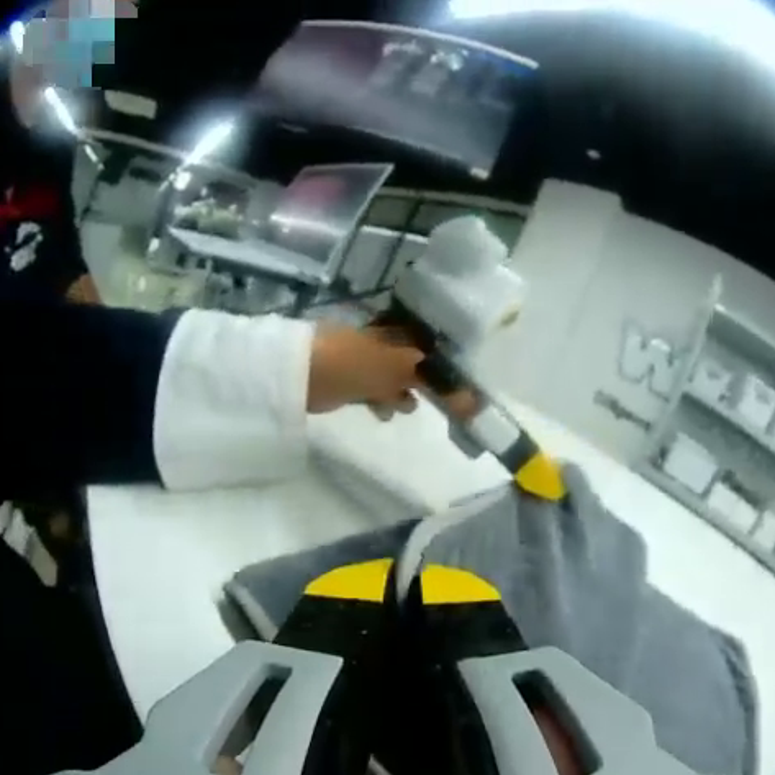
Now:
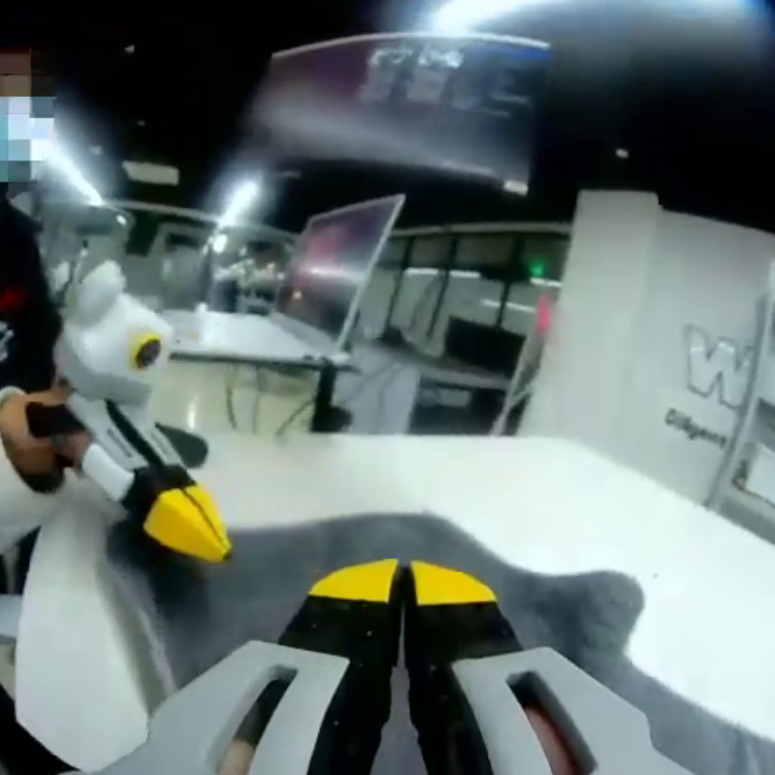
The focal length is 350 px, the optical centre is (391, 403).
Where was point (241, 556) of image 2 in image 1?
hidden
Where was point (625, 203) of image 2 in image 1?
[586, 199]
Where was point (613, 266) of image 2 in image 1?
[563, 252]
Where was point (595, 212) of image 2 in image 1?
[556, 201]
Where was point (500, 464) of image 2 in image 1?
hidden
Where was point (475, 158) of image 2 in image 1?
[453, 145]
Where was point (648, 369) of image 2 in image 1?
[581, 350]
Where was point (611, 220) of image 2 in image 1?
[571, 212]
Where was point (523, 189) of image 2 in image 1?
[485, 175]
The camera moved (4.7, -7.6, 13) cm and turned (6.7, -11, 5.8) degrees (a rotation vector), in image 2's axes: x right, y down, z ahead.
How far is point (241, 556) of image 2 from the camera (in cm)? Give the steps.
Match in image 1: hidden, so can't triangulate
Depth by eye ≈ 23.0 cm
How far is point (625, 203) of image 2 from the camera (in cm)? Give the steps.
Match in image 1: (586, 199)
Lens distortion: too large to triangulate
Depth by eye ≈ 192.6 cm
